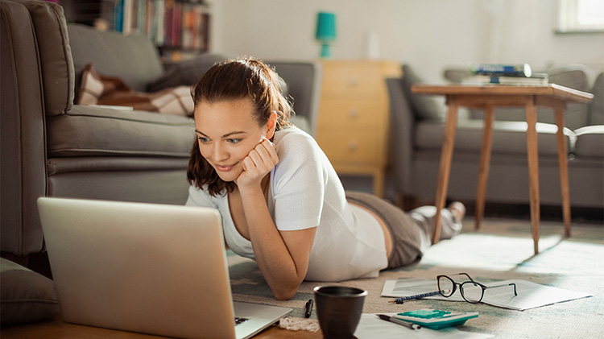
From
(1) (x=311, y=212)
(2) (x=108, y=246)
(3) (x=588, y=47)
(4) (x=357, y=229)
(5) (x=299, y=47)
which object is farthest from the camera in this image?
(5) (x=299, y=47)

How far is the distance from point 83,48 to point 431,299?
1.75 meters

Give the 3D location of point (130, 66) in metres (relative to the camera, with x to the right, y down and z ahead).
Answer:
(-0.76, -0.46, 2.71)

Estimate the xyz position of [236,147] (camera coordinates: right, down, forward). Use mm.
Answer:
(-127, -42, 1179)

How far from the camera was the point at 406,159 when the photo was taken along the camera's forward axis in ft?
10.5

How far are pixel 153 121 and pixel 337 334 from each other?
3.95 ft

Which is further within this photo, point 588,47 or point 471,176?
point 588,47

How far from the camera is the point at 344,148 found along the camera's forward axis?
410 cm

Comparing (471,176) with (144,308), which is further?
(471,176)

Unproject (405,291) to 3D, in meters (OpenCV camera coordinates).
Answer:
(0.24, 0.29, 1.44)

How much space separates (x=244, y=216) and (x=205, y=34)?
335 cm

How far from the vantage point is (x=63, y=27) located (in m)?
1.58

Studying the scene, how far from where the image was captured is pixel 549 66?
3.61 metres

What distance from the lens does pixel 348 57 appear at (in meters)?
4.64

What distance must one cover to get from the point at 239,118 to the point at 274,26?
385cm

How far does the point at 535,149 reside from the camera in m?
2.07

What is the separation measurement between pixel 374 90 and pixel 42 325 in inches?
125

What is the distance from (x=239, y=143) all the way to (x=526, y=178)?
2216mm

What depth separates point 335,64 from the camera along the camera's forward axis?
4.12 metres

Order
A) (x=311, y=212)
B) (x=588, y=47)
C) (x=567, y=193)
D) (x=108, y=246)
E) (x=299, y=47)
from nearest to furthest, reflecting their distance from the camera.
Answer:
(x=108, y=246)
(x=311, y=212)
(x=567, y=193)
(x=588, y=47)
(x=299, y=47)

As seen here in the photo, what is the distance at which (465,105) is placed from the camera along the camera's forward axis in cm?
230

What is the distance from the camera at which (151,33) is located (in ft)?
12.9

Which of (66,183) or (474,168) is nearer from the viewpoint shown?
(66,183)
